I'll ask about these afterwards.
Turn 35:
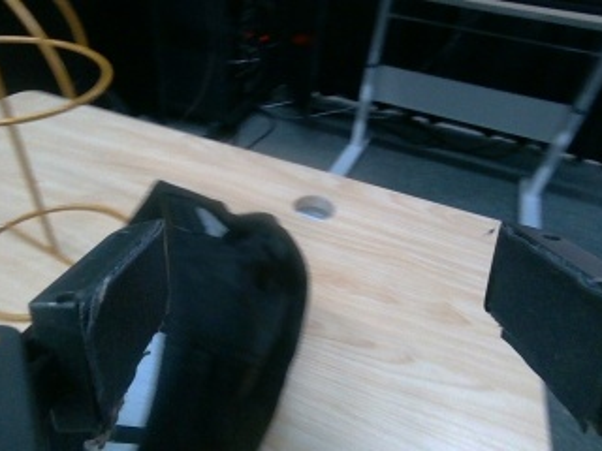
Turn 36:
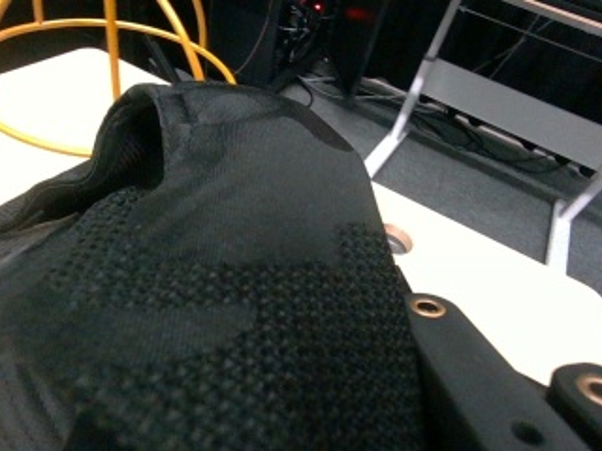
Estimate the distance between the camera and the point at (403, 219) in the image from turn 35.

0.508 m

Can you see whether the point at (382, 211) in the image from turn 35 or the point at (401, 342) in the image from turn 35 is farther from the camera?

the point at (382, 211) in the image from turn 35

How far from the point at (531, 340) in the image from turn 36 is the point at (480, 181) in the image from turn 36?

1.505 m

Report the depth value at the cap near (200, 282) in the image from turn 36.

0.066 m

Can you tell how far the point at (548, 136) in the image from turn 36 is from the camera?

1.560 m

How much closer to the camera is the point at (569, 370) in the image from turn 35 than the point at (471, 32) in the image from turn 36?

1.683 m

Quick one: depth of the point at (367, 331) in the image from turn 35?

0.370 m

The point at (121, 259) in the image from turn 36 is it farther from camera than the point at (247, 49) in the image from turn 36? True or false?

false

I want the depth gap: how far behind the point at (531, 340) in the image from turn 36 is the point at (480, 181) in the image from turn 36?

1.370 m

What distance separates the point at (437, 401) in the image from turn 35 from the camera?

0.325 m

